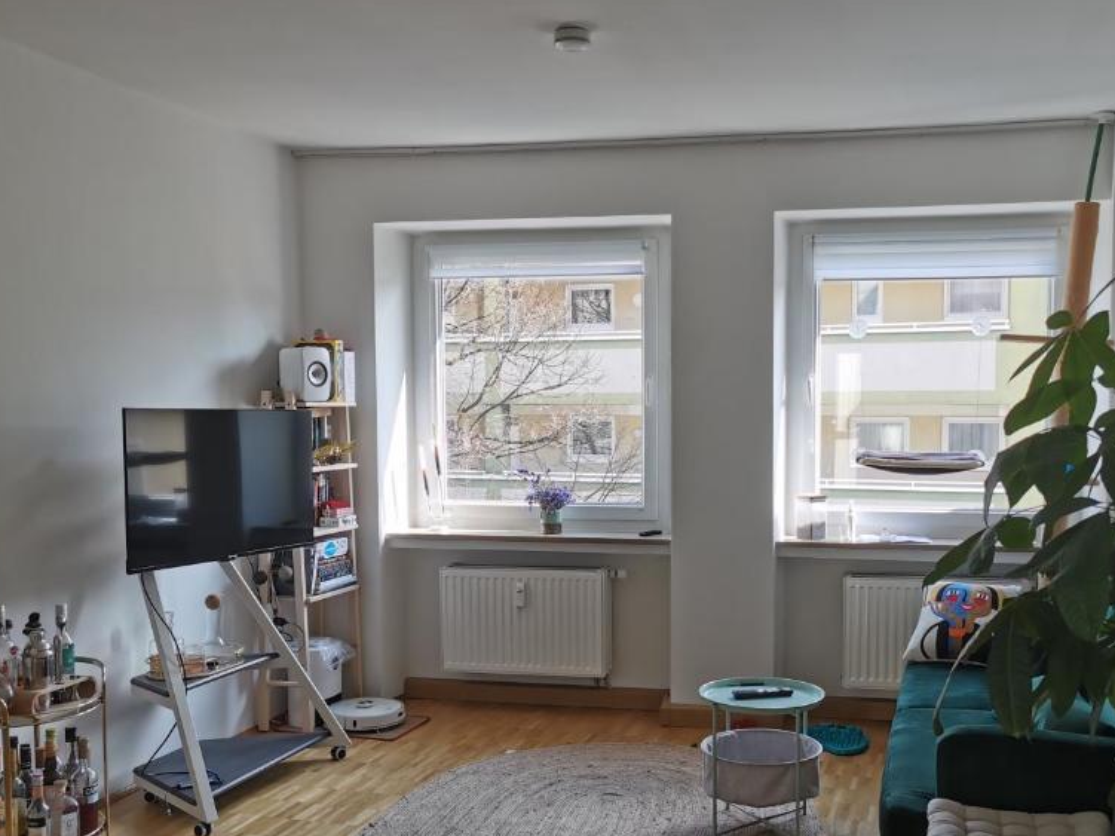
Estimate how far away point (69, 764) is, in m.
3.71
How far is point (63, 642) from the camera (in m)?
3.71
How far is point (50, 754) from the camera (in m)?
3.66
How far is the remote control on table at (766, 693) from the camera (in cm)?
396.6
